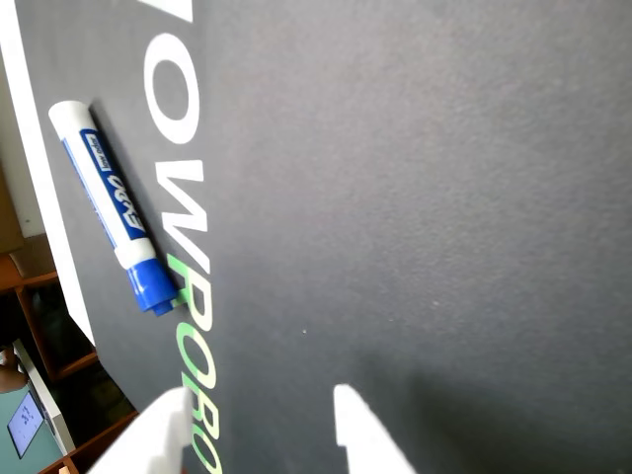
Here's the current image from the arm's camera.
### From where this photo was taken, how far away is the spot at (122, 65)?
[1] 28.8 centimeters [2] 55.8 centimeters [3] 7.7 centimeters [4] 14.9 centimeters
[4] 14.9 centimeters

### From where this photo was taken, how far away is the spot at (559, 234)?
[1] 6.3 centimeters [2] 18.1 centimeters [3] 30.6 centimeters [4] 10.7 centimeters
[1] 6.3 centimeters

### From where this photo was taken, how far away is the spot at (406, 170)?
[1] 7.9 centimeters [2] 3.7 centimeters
[1] 7.9 centimeters

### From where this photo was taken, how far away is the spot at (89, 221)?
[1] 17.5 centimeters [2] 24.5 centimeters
[2] 24.5 centimeters

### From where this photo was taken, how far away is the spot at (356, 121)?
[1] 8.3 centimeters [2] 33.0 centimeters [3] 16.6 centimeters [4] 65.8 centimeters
[1] 8.3 centimeters

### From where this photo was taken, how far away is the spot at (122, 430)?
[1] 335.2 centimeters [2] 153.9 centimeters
[2] 153.9 centimeters

